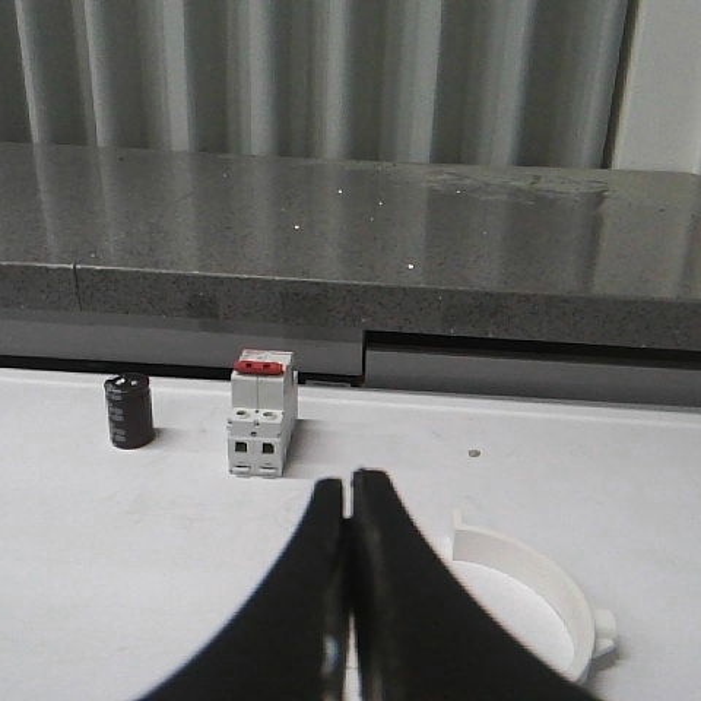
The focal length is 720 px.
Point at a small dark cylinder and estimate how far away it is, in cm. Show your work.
Location: (127, 395)
Endpoints: (125, 374), (134, 447)
Span in pixels = sqrt((134 - 125)**2 + (447 - 374)**2) = 74 px
True span ~ 5.2 cm
Distance from the camera = focal length * true span / span in pixels = 720 * 5.2 / 74 = 50.6 cm
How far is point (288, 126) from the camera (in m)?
1.067
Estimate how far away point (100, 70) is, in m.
1.041
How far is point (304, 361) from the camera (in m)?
0.597
